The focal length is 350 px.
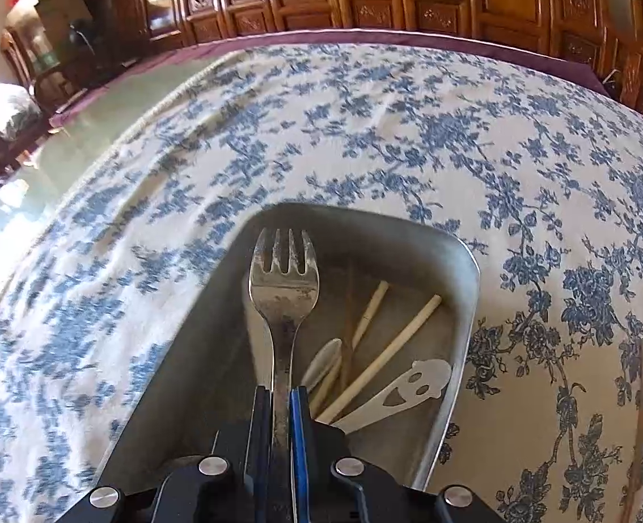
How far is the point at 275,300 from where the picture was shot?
0.443 ft

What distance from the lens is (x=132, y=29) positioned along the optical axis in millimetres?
1307

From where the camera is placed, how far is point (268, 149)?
1.089 feet

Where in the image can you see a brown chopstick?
[640,441]

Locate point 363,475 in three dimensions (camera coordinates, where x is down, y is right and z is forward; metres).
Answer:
(0.050, 0.011, 0.071)

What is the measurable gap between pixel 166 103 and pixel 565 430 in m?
0.614

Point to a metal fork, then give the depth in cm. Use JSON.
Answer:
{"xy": [284, 293], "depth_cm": 13.6}

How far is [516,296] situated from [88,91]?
1.732m

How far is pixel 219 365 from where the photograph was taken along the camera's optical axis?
18.3cm

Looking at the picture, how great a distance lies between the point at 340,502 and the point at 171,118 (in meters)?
0.510

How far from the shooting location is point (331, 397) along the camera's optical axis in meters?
0.172

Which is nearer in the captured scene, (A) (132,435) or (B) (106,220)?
(A) (132,435)

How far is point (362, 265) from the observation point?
20.7 centimetres

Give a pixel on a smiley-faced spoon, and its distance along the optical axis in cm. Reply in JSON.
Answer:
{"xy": [400, 389], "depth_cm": 15.4}

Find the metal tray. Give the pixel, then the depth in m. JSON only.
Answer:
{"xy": [462, 293], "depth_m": 0.168}

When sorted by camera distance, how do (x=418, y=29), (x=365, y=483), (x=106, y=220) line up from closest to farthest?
(x=365, y=483) < (x=106, y=220) < (x=418, y=29)

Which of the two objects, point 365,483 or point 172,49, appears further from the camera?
point 172,49

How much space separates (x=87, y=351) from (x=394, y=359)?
8.49 inches

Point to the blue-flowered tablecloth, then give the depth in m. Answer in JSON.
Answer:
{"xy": [394, 128], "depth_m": 0.331}

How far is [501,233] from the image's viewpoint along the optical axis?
9.08 inches

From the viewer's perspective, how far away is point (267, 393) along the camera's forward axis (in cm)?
11.1

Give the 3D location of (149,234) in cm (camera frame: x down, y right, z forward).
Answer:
(-2.8, -14.9, 28.0)
